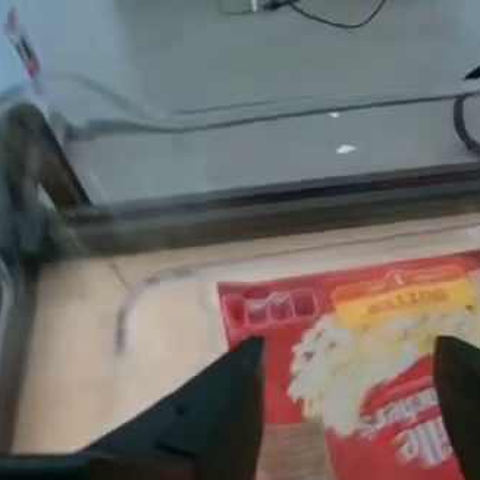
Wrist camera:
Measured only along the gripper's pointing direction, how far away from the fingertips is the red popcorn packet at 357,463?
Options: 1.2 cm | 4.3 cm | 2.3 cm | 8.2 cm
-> 4.3 cm
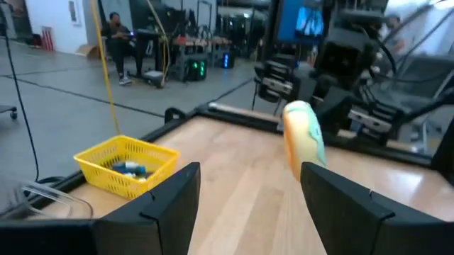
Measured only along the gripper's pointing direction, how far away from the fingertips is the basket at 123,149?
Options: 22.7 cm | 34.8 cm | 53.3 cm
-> 34.8 cm
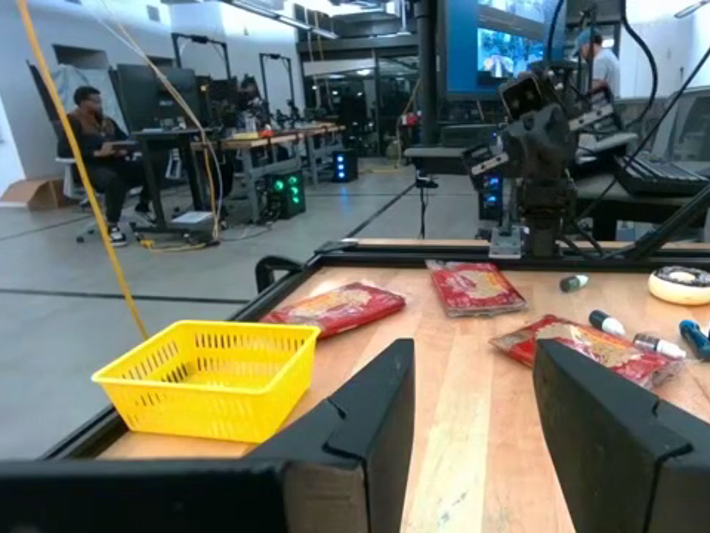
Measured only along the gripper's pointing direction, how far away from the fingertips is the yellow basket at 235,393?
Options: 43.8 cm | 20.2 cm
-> 20.2 cm
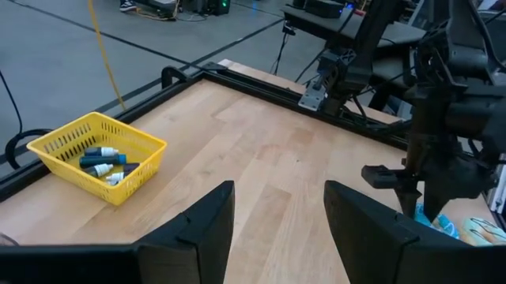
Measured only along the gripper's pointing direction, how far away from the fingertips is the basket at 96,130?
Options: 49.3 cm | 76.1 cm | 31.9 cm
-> 31.9 cm
